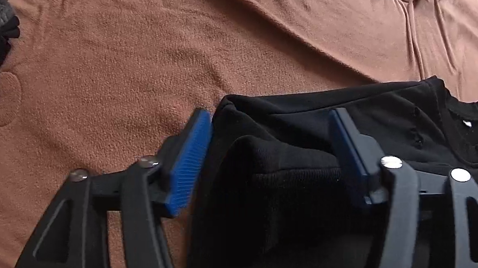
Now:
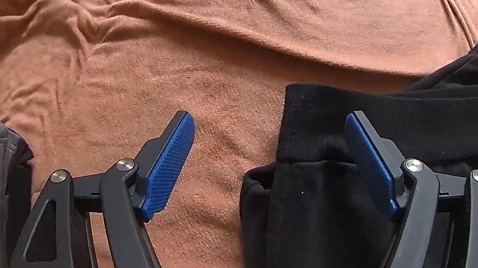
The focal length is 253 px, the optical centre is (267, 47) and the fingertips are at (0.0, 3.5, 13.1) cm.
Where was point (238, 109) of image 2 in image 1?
[228, 54]
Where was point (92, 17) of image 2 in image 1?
out of view
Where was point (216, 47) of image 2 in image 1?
[224, 5]
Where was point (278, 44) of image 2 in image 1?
[274, 18]
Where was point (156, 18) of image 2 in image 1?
out of view
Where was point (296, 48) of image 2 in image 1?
[287, 26]
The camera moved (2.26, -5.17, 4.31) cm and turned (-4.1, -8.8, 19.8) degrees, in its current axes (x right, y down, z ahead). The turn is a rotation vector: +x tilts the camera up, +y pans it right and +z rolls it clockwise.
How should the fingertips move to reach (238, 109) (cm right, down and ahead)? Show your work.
Same point in image 1: (228, 54)
Lens distortion: small
Without the rotation = (228, 54) rotated by (4.1, 8.8, -19.8) degrees = (268, 42)
Disparity in y = 42 - 109 = -67 px
Pixels from centre = 42 - 47 = -5 px
Depth = (focal length * move down - pixels from centre * move ahead) / disparity = (253 * (-5.17) - (-5) * 4.31) / (-67) = (-1308.01 - (-21.55)) / (-67) = -1286.46 / (-67) = 19.2 cm
Right of the camera: about -2.3 cm
Down from the camera: about 4.9 cm
Offset = (right, down, depth) - fingertips = (-2.3, 4.9, 19.2) - (0.0, 3.5, 13.1) = (-2.3, 1.4, 6.1) cm
Would closing now pinch that exact spot? no
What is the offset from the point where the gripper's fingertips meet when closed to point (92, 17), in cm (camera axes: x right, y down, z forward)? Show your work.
Same point in image 1: out of view, so can't triangulate
Estimated depth: about 24.2 cm
Right of the camera: about -20.4 cm
Down from the camera: about -3.5 cm
Offset = (right, down, depth) - fingertips = (-20.4, -3.5, 24.2) - (0.0, 3.5, 13.1) = (-20.4, -7.0, 11.1) cm
Would closing now pinch that exact spot? no
